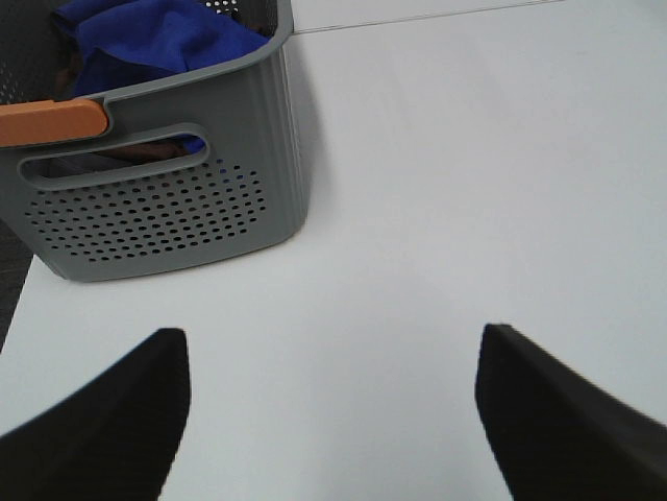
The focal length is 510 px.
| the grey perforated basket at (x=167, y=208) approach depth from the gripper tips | 0.264 m. |
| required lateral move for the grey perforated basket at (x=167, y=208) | Left. |
